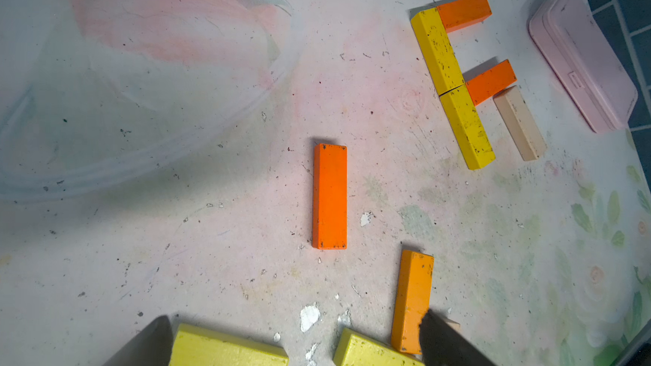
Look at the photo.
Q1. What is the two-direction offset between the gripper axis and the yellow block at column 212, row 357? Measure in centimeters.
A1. Left by 6.2cm, down by 10.9cm.

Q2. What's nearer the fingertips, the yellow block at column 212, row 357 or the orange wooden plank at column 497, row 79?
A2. The yellow block.

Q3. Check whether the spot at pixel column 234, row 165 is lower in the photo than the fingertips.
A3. No.

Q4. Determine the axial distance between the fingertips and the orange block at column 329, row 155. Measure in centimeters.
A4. 14.8cm.

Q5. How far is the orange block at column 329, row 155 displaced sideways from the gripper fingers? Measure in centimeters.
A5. Right by 3.0cm.

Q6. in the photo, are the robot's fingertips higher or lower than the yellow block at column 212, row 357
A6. Higher.

